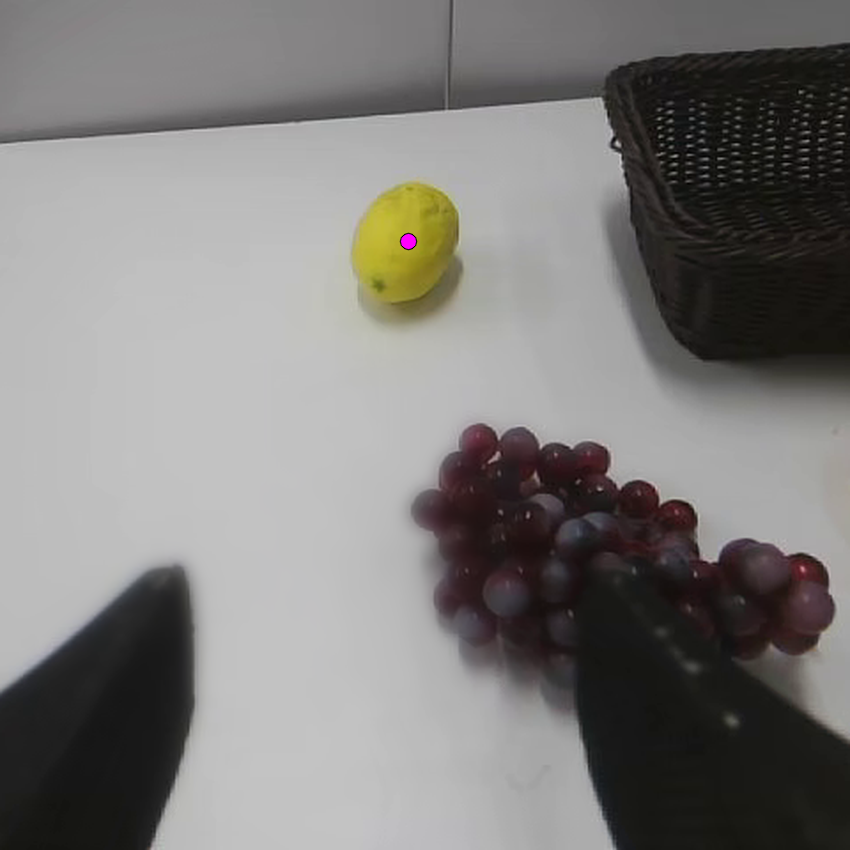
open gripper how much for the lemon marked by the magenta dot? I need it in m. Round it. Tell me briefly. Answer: Just about 0.06m.
